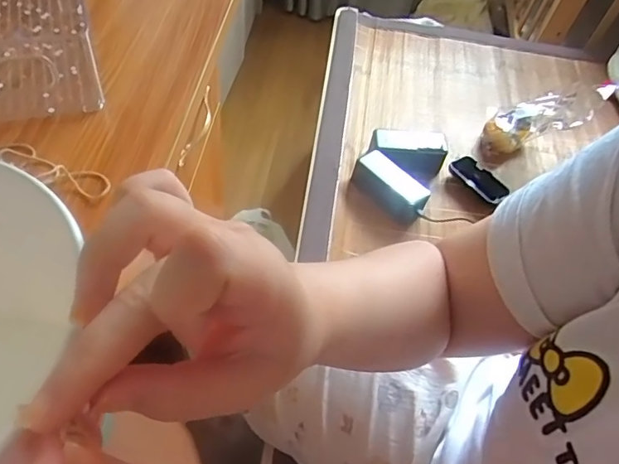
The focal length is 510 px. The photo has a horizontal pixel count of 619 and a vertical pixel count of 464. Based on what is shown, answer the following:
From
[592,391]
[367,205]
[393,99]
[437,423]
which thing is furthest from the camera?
[393,99]

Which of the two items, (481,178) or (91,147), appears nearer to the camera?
(91,147)

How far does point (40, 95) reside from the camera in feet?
1.437

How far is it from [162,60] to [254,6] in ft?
4.386

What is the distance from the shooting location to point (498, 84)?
102.3cm

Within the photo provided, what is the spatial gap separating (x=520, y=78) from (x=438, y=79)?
0.164 m

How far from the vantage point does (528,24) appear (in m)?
1.441

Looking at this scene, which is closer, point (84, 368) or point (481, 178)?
point (84, 368)

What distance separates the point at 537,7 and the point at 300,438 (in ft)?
4.450

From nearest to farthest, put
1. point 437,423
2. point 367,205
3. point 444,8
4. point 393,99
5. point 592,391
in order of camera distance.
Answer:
point 592,391 < point 437,423 < point 367,205 < point 393,99 < point 444,8

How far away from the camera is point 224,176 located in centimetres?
155.2

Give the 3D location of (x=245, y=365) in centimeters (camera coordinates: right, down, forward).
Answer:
(-2.4, 5.1, 19.3)

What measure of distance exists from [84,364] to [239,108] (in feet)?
4.750

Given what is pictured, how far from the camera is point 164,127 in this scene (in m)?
0.463

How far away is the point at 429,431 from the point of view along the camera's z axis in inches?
19.56

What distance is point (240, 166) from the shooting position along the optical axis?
1.574 metres

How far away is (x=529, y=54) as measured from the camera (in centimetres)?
112.0

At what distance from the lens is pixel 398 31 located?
1143 mm

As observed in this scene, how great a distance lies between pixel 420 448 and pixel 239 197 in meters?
1.198

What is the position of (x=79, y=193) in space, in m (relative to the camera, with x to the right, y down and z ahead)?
(-0.178, -0.030, 0.386)

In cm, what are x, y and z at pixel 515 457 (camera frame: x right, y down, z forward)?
(13.1, 14.4, 33.3)

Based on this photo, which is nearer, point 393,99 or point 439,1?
point 393,99

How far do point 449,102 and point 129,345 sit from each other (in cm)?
96.5
